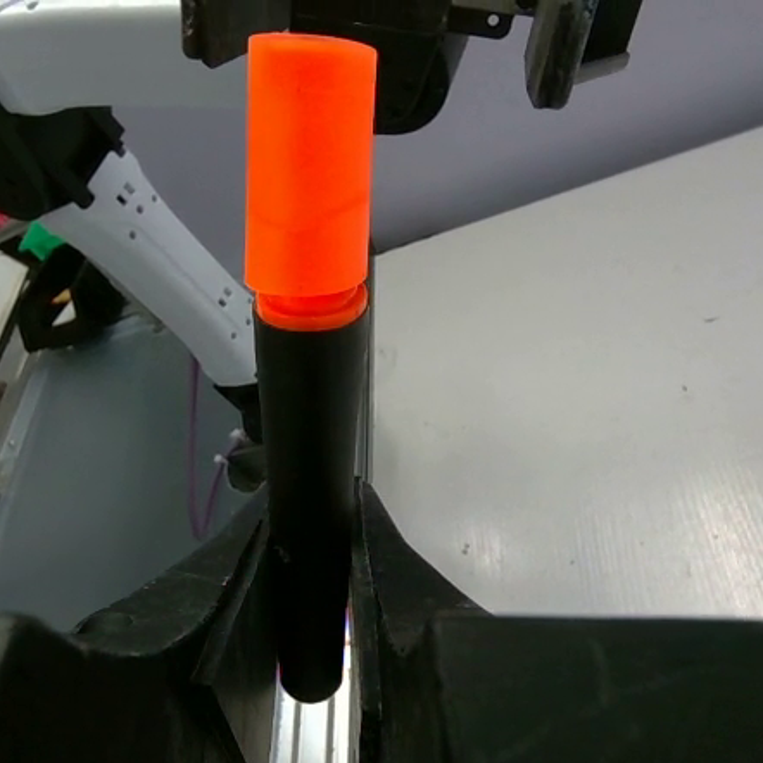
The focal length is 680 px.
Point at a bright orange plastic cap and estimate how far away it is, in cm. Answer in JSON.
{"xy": [311, 81], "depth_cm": 7.8}
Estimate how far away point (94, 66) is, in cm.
32.6
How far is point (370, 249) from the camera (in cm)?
83.8
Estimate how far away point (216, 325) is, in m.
0.515
